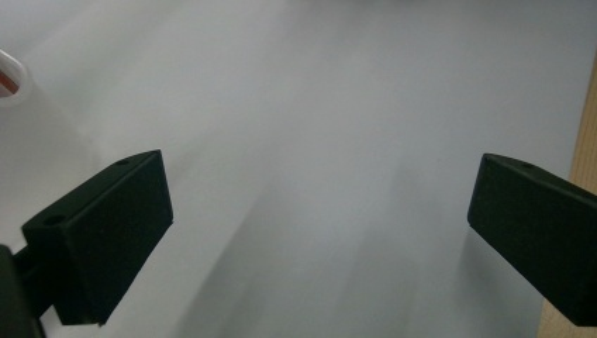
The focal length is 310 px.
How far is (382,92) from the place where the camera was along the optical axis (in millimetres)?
161

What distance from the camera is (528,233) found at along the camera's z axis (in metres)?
0.074

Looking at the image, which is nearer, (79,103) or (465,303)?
(465,303)

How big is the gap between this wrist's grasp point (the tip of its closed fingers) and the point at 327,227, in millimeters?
26

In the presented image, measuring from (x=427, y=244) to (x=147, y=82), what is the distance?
0.560 ft

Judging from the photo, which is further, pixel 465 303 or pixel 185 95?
pixel 185 95

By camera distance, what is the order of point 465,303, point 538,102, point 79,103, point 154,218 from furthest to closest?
point 79,103, point 538,102, point 465,303, point 154,218

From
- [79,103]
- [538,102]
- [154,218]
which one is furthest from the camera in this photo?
[79,103]

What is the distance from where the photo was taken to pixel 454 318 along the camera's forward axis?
10.5cm

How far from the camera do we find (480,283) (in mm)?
110

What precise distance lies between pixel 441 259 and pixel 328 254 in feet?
0.139

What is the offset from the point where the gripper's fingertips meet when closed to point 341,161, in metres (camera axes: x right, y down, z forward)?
(0.010, -0.006, 0.029)

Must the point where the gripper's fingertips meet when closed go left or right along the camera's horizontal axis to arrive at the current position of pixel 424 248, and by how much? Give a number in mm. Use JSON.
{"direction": "right", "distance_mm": 39}

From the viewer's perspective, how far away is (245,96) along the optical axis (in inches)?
6.53

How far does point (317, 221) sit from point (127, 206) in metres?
0.074

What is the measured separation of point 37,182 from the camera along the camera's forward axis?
0.391ft

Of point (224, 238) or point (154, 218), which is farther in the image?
point (224, 238)

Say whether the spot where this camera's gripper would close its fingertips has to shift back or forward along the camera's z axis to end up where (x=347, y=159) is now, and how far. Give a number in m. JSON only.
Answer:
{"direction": "forward", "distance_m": 0.029}

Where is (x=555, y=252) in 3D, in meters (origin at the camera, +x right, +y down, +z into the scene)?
(0.058, 0.019, 0.068)

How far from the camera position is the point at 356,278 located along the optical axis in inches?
4.50

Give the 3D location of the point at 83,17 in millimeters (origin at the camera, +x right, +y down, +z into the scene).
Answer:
(-154, -109, 218)

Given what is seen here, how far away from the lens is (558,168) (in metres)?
0.131

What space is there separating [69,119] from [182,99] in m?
0.063

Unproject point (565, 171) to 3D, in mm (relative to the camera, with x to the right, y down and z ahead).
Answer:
(114, 1, 130)

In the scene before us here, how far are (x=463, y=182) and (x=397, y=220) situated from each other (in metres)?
0.035

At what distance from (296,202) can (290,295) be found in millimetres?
38

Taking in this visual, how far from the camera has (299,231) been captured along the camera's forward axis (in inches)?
4.93
